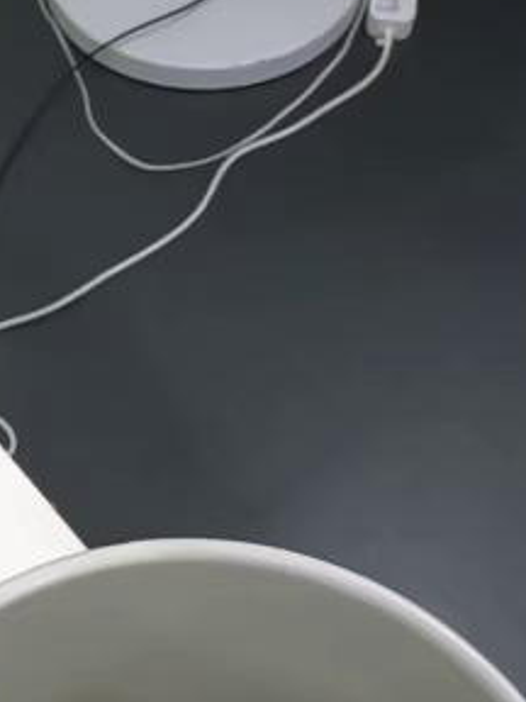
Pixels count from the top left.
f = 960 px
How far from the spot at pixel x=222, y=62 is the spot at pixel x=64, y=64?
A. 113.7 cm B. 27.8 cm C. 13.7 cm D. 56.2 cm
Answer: B. 27.8 cm
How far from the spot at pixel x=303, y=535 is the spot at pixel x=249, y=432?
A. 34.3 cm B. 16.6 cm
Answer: B. 16.6 cm
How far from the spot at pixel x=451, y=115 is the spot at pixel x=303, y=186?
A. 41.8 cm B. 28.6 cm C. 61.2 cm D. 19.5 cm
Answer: B. 28.6 cm
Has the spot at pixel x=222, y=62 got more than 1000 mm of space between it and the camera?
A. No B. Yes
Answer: B. Yes
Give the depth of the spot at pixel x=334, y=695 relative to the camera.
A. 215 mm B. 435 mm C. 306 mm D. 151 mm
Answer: C. 306 mm
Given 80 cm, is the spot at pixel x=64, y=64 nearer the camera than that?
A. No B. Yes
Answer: A. No
